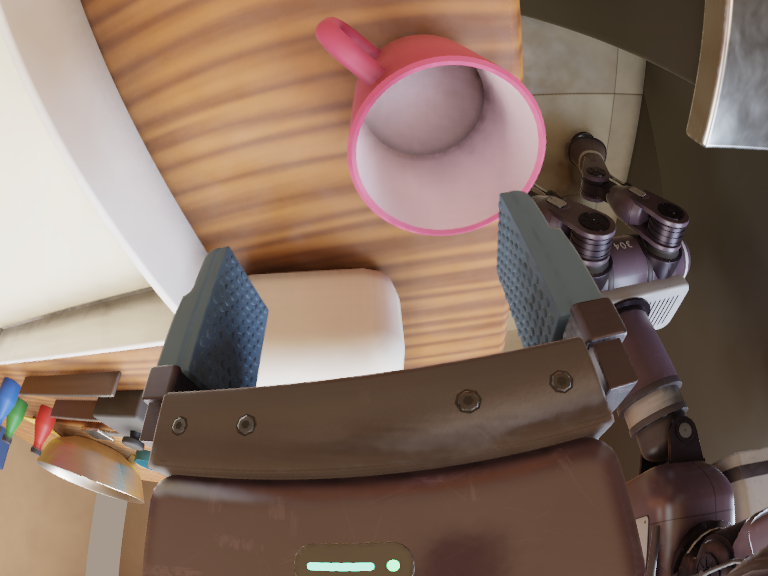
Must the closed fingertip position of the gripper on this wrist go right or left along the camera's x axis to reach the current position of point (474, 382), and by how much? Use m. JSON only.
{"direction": "right", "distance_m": 0.022}

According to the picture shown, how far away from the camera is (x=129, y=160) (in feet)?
0.654

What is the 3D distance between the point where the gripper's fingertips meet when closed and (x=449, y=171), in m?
0.122

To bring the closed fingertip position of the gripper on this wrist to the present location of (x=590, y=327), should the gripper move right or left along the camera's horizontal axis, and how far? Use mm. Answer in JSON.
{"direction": "right", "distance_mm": 51}

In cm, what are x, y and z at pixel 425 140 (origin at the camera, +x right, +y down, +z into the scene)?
(2.9, -10.1, 23.4)

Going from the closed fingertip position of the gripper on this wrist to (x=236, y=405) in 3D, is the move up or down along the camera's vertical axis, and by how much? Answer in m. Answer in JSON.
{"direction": "down", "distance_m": 0.036}

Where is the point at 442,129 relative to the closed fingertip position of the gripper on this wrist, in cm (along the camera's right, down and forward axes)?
(4.5, -9.7, 9.7)

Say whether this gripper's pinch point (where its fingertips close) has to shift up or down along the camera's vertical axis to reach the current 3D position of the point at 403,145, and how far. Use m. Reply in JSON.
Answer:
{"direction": "up", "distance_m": 0.087}

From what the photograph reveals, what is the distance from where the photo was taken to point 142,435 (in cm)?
7.4

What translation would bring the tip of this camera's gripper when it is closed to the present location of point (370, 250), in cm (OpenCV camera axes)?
(-0.6, -2.1, 18.2)

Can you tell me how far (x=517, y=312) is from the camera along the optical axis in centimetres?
11.4

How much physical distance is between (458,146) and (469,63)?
0.374 feet

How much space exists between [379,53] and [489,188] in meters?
0.100

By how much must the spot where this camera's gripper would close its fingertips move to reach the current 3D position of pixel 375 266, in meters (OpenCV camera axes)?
(-0.002, -0.008, 0.197)

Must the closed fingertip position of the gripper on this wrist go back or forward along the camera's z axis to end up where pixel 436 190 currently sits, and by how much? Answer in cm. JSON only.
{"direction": "forward", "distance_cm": 8.1}

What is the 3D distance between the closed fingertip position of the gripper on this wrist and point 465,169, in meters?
0.121

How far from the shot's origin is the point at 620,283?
2.333 ft

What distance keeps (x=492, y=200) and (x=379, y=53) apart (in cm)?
10.5

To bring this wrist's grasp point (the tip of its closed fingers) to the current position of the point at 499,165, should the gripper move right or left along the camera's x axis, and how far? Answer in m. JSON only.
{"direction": "right", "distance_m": 0.072}

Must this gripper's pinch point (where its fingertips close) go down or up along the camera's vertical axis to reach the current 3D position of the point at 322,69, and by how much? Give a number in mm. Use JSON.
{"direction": "up", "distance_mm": 127}
